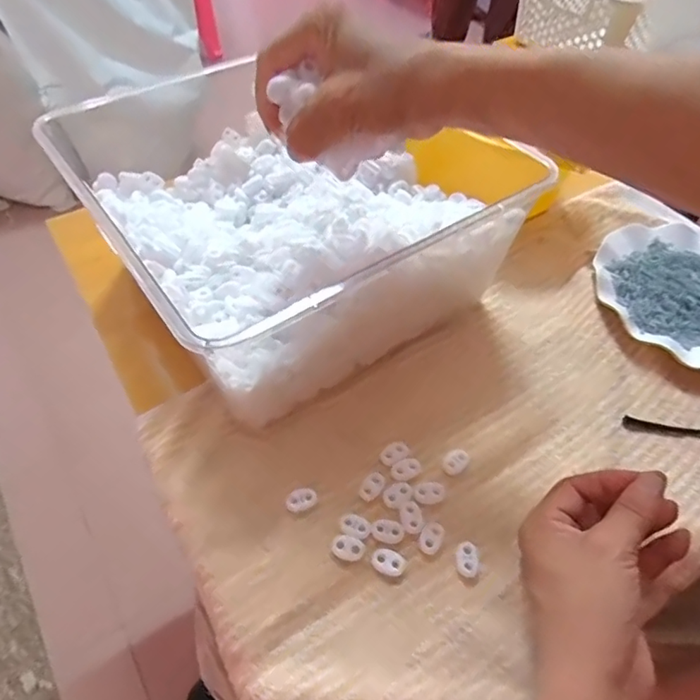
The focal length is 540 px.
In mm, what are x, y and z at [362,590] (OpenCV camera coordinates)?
(8, 156, 348)

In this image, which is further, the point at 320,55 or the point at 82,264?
the point at 82,264

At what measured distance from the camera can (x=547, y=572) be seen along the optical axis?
0.986 ft

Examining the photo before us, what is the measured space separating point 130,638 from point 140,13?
1.28 metres

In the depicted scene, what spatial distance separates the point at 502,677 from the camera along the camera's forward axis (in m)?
0.32

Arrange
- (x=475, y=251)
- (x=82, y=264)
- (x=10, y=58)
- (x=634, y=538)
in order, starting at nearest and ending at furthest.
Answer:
1. (x=634, y=538)
2. (x=475, y=251)
3. (x=82, y=264)
4. (x=10, y=58)

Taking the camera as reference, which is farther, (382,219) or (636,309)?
(636,309)

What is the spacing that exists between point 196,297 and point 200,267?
0.03 m

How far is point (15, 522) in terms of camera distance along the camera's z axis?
2.819ft

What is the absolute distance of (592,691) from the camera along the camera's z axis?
0.26 metres

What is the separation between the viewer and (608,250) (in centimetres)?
53.7

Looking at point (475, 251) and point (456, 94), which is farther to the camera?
point (475, 251)

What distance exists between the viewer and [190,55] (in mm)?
1327

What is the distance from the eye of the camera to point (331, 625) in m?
0.33

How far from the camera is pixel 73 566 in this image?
81.7 centimetres

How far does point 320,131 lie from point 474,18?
213.8cm

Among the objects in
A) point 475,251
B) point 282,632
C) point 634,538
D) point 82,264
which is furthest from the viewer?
point 82,264

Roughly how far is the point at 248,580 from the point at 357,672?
0.09m

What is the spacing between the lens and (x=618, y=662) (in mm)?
265

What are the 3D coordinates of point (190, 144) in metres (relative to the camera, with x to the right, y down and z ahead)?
(-0.433, -0.557, 1.452)

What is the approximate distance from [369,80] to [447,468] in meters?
0.26

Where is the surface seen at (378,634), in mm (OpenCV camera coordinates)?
(18, 176, 331)

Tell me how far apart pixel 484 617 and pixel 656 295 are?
0.34 m
